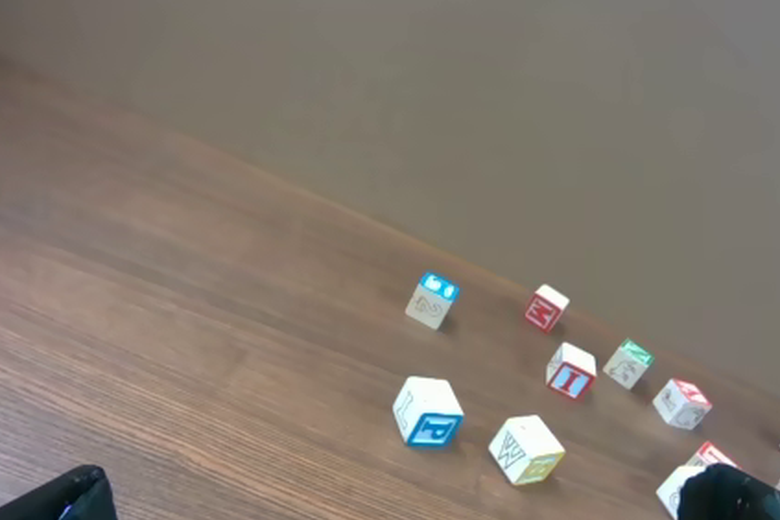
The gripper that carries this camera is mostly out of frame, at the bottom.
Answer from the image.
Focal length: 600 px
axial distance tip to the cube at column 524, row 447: 21.6 centimetres
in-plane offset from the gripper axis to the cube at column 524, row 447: Right 7.0 centimetres and down 17.8 centimetres
